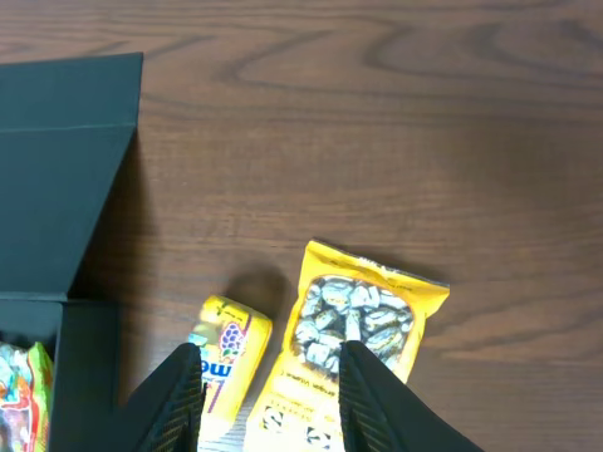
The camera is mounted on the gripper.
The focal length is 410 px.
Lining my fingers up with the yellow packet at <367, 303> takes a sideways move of 0.074 metres to the right.
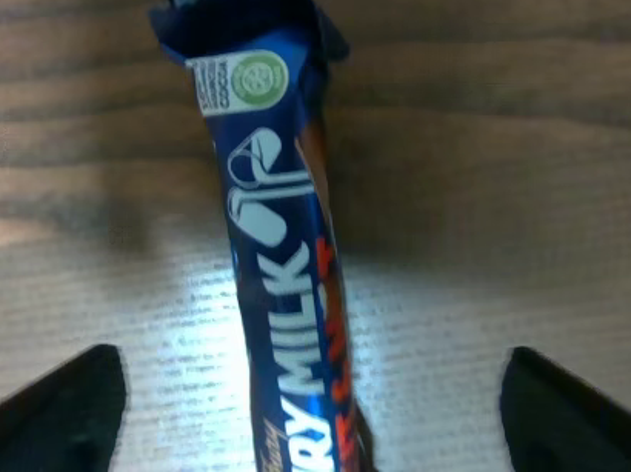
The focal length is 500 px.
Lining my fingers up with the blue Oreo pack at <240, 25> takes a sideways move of 0.011 metres to the left.
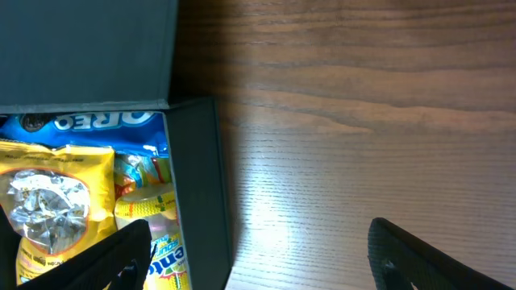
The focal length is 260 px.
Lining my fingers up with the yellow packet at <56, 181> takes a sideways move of 0.164 metres to the left.
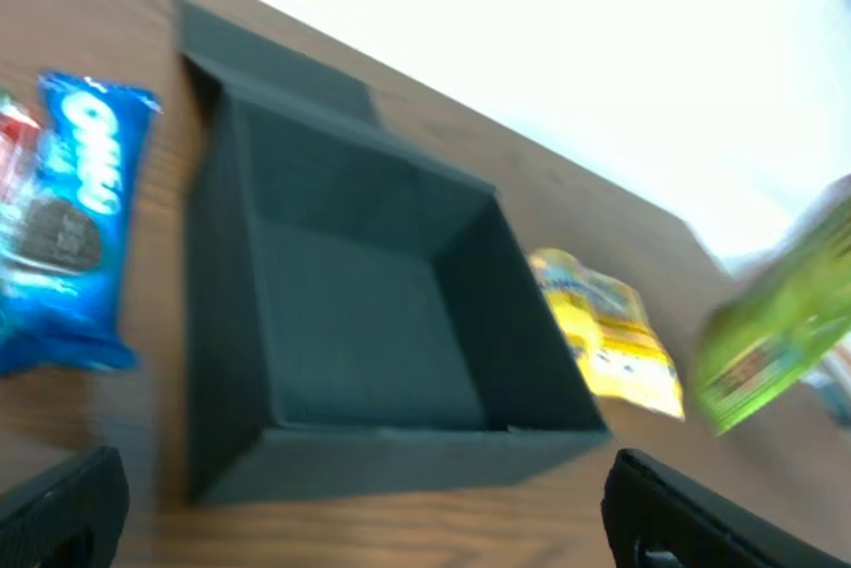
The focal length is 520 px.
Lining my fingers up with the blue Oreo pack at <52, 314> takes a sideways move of 0.114 metres to the left.
